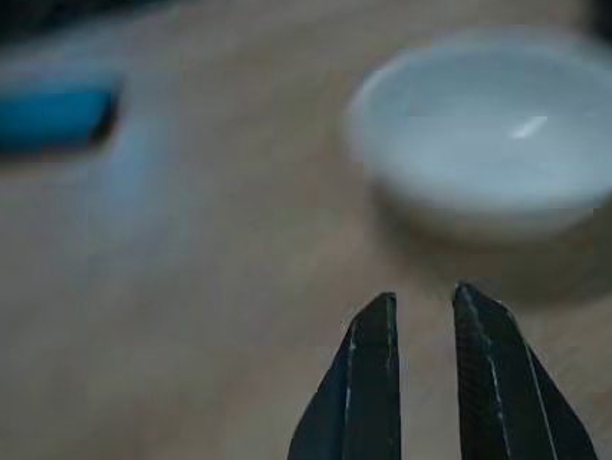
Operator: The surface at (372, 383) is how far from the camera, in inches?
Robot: 3 inches
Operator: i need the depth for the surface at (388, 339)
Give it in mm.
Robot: 87 millimeters
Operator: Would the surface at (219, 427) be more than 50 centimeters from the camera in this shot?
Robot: nope
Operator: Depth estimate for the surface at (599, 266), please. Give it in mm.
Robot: 248 millimeters
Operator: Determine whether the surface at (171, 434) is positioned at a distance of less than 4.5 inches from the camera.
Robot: nope
